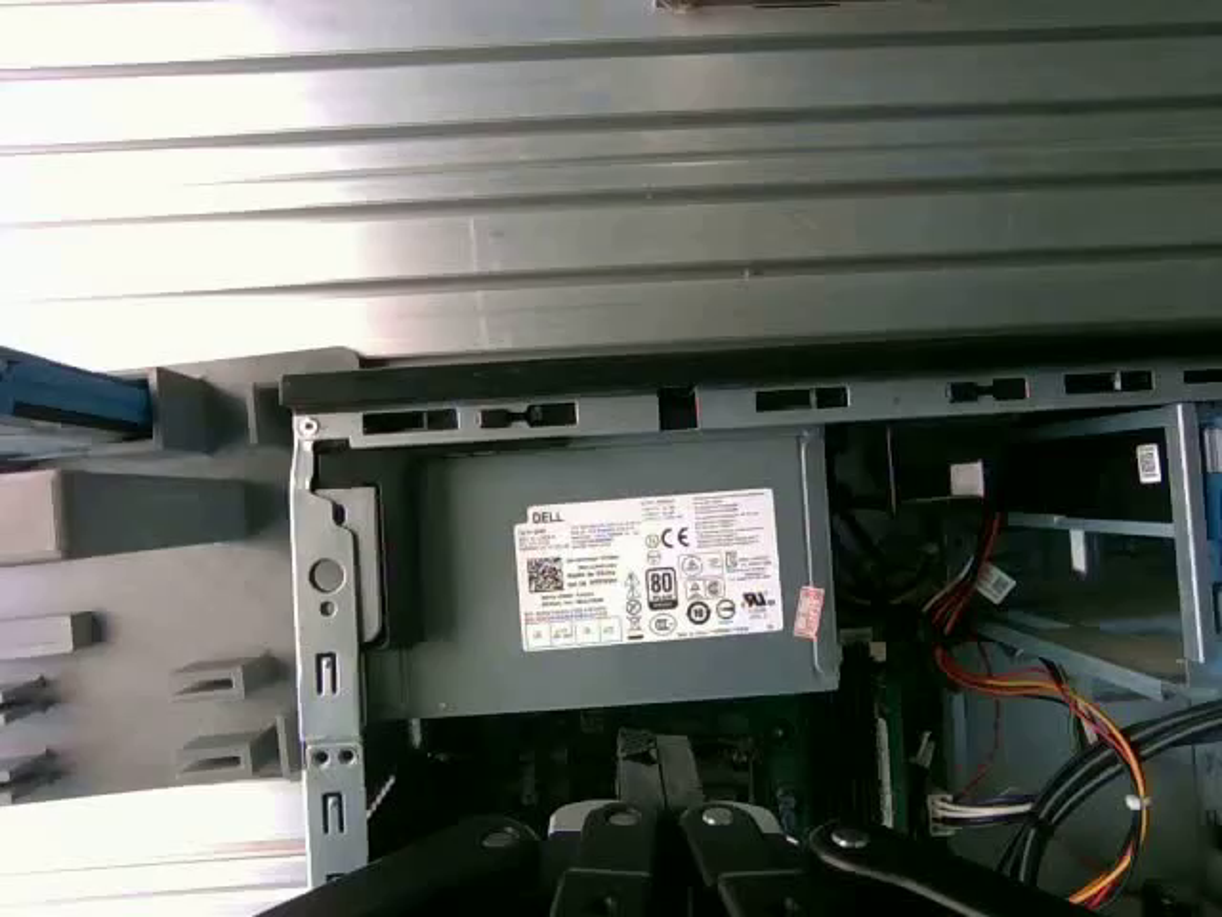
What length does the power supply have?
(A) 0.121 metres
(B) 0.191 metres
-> (A)
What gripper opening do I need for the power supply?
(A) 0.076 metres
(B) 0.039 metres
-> (A)
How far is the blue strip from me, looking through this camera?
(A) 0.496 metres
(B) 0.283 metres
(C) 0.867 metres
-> (B)
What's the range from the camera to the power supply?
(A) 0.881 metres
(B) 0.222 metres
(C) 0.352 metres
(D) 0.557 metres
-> (B)
